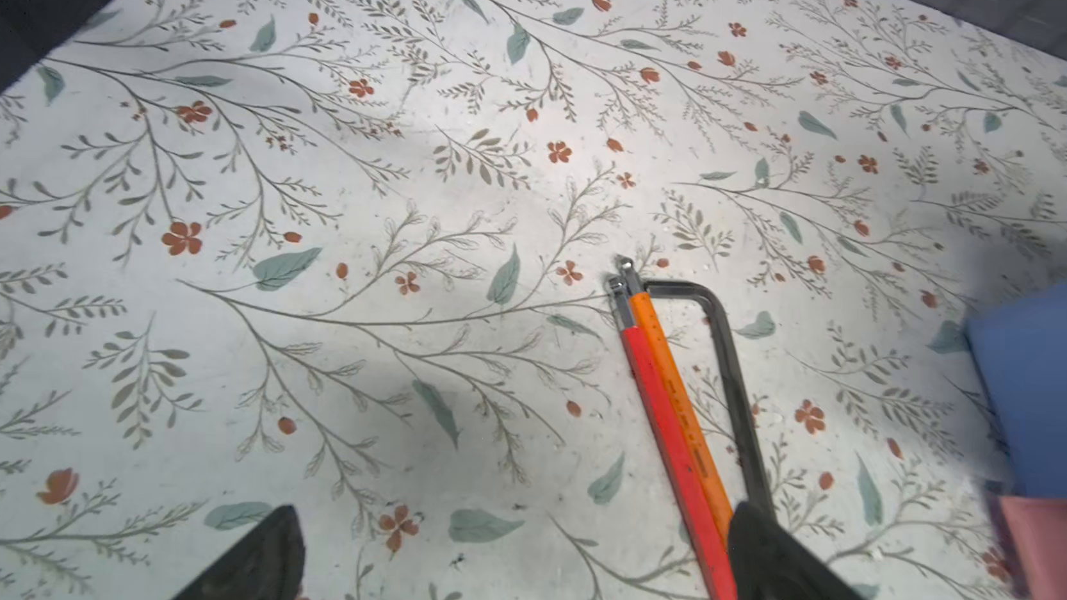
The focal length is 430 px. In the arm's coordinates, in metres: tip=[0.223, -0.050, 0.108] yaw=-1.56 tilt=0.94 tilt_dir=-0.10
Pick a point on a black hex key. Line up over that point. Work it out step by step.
Black hex key: pixel (735, 394)
Spot straight below the gripper: (473, 525)
Offset right in the image ≈ 0.134 m
Offset up in the image ≈ 0.055 m
Image right, in the arm's axes = (cos(yaw), sin(yaw)) = (cos(-1.56), sin(-1.56)) = (0.011, -1.000)
Image up, in the arm's axes = (-sin(yaw), cos(yaw)) = (1.000, 0.011)
Move = offset right * image right + offset up * image up = 0.134 * (0.011, -1.000) + 0.055 * (1.000, 0.011) = (0.056, -0.133) m
Goal = tip + move = (0.223, -0.050) + (0.056, -0.133) = (0.279, -0.183) m
Distance to move = sqrt(0.056^2 + (-0.133)^2) = 0.144 m
Lined up to begin with (within 0.02 m)? 0.144 >= 0.02, so no
